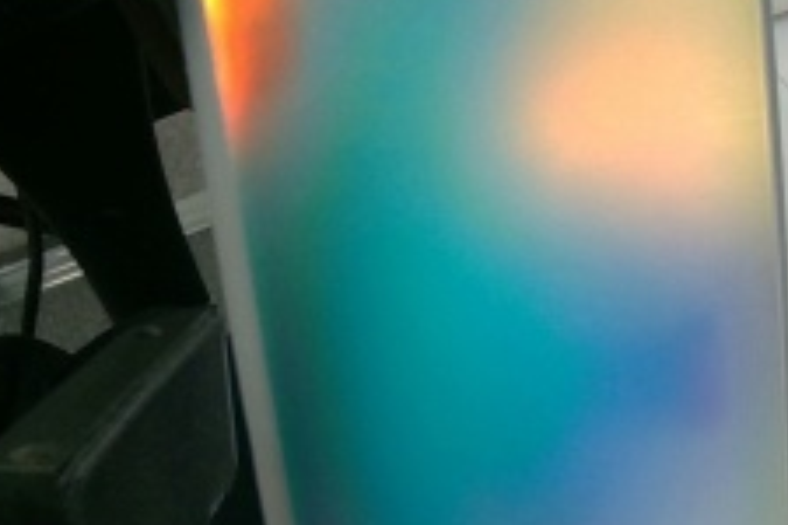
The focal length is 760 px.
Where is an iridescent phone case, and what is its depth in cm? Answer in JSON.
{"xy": [478, 57], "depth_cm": 7.2}
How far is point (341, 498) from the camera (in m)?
0.073
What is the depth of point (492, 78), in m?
0.073
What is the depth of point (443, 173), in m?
0.072
